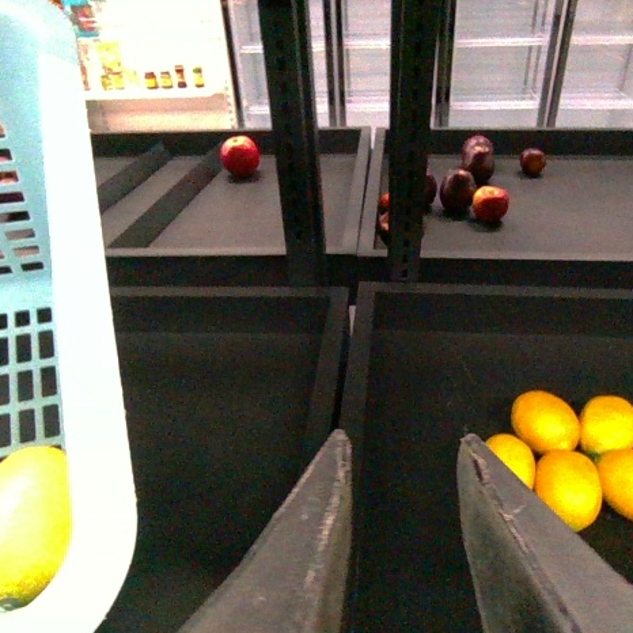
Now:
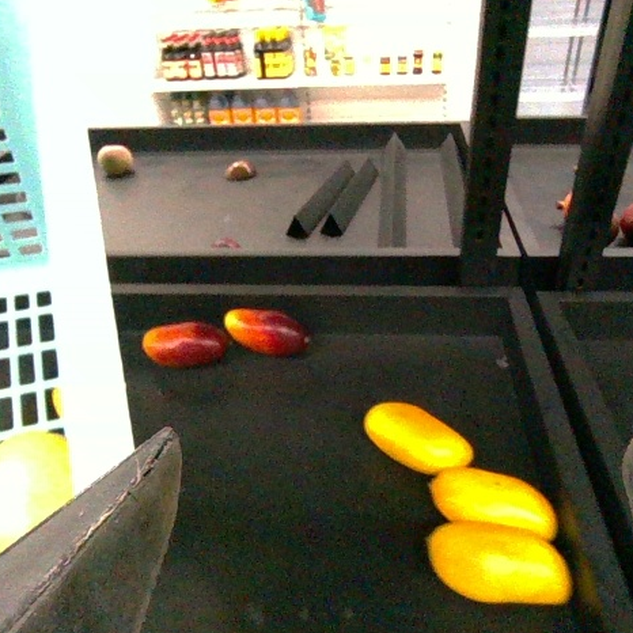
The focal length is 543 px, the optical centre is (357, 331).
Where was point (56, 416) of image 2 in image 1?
[53, 432]
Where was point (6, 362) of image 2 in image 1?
[5, 378]
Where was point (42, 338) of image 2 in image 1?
[42, 355]
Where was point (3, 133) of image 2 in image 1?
[7, 153]
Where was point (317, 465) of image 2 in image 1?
hidden
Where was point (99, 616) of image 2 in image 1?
on the gripper
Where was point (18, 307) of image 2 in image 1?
[18, 323]
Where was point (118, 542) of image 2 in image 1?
on the gripper
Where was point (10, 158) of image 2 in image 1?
[13, 176]
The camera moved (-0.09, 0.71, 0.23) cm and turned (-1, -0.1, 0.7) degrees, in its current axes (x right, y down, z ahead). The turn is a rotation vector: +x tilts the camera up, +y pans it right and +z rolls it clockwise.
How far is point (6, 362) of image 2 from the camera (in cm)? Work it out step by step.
In image 1: (5, 378)
Lens distortion: small
With the camera's turn undone = (5, 378) rotated by (1, 0.1, -0.7) degrees = (7, 373)
Parallax in y = 373 − 362 = 11 px
Pixels from centre = 373 − 331 = 42 px
Depth = (focal length × move down − pixels from centre × move ahead) ÷ parallax = (543 × 0.71 − 42 × 0.23) ÷ 11 = (385.53 − 9.66) ÷ 11 = 375.87 ÷ 11 = 34.2 cm
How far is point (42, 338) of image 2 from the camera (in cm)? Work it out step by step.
In image 1: (42, 355)
Lens distortion: small
With the camera's turn undone = (42, 355) rotated by (1, 0.1, -0.7) degrees = (44, 349)
Parallax in y = 349 − 338 = 11 px
Pixels from centre = 349 − 331 = 18 px
Depth = (focal length × move down − pixels from centre × move ahead) ÷ parallax = (543 × 0.71 − 18 × 0.23) ÷ 11 = (385.53 − 4.14) ÷ 11 = 381.39 ÷ 11 = 34.7 cm
